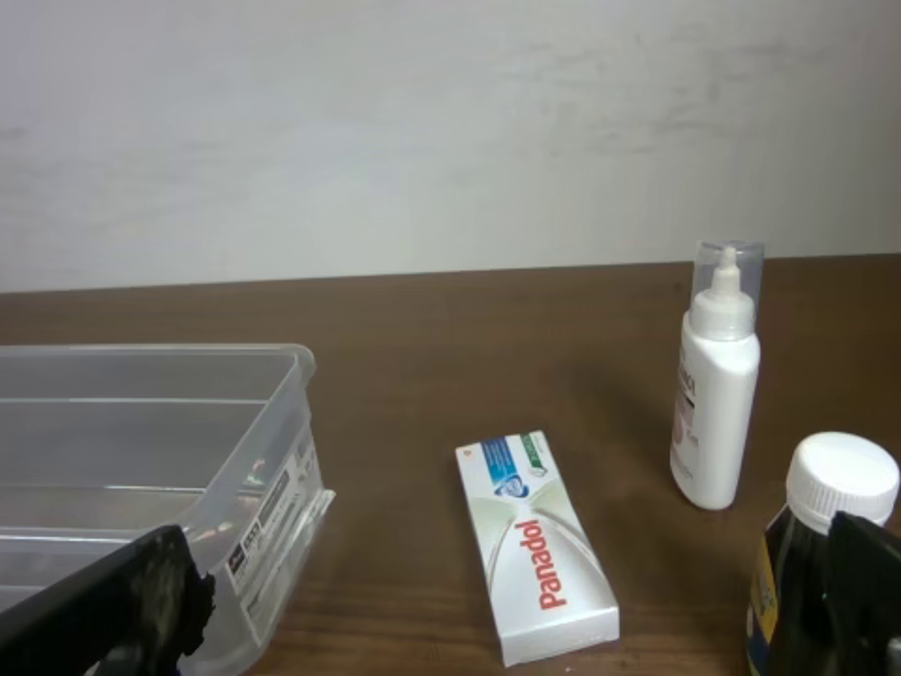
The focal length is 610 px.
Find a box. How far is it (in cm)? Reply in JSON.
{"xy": [554, 603], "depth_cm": 25.6}
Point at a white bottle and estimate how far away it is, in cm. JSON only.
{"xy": [721, 348], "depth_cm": 28.1}
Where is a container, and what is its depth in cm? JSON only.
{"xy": [66, 447], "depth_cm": 36.1}
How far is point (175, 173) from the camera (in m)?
0.626
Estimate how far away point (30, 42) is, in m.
0.573
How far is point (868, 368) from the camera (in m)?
0.425
